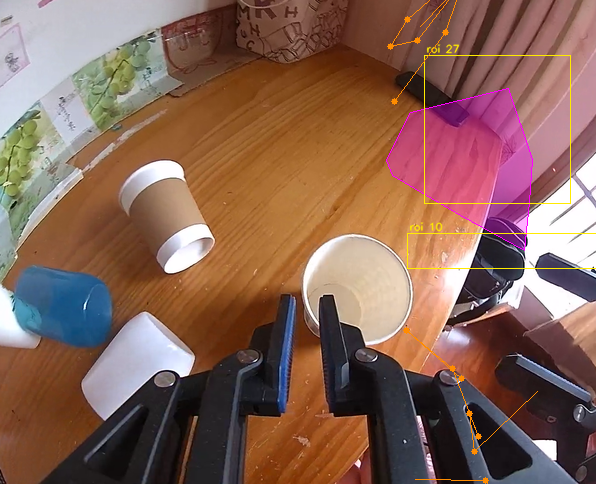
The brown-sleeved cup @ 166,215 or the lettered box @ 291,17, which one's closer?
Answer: the brown-sleeved cup
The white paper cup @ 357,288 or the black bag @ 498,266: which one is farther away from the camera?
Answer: the black bag
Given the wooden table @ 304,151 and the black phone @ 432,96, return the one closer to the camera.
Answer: the wooden table
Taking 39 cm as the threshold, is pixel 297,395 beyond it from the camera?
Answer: no
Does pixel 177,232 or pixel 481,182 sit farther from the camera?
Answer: pixel 481,182
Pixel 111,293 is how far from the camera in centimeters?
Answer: 22.0 cm
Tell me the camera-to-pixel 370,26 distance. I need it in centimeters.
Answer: 40.4 cm
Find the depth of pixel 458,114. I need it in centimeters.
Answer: 38.9 cm
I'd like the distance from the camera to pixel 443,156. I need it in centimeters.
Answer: 34.5 cm
